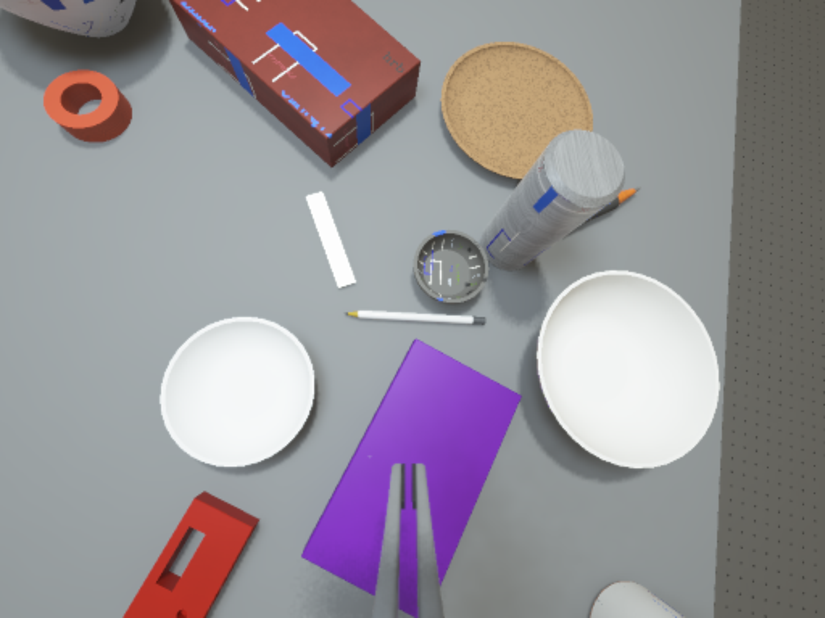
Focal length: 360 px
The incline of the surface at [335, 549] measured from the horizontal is 0°.
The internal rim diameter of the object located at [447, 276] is 6.0 centimeters.
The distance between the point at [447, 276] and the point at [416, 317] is 5.1 centimeters.
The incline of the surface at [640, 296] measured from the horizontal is 60°.
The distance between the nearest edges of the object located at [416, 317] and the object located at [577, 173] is 5.0 centimeters.
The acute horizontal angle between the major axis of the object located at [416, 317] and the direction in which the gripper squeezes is 2°.
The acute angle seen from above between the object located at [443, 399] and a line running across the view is 62°.
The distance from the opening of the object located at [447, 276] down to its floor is 2.0 centimeters.
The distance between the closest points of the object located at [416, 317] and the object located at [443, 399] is 1.7 centimeters.
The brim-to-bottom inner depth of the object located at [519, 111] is 1.0 centimeters.
